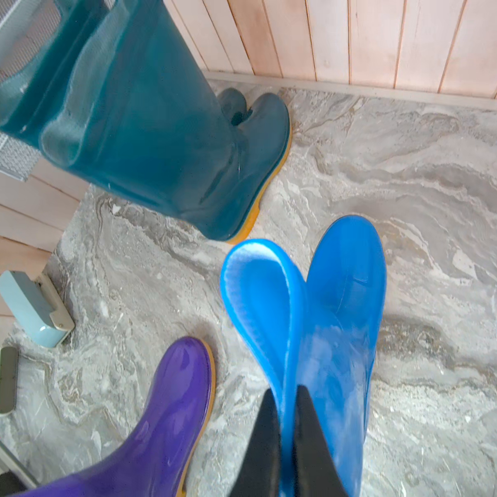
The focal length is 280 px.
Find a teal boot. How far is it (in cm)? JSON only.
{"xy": [111, 100], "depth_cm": 20.0}
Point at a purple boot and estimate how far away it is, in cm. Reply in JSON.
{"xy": [144, 468], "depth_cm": 29.7}
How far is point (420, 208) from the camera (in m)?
0.377
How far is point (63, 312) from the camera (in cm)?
47.8
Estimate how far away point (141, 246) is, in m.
0.489
